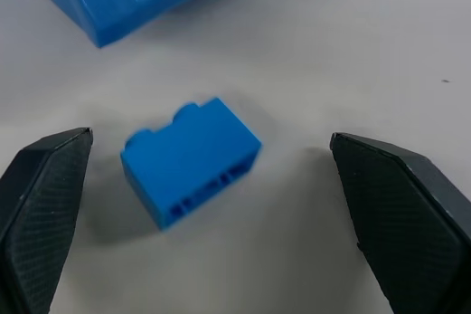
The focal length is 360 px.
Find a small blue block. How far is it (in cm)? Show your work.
Position in the image: (181, 164)
Edges: (170, 124), (216, 194)
Apparent size = sqrt((216 - 170)^2 + (194 - 124)^2) = 84 px
Real size ≈ 2.2 cm
Distance = focal length * real size / apparent size = 360 * 2.2 / 84 = 9.4 cm
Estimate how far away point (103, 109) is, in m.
0.113
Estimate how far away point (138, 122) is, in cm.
11.0
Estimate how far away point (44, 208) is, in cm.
6.8
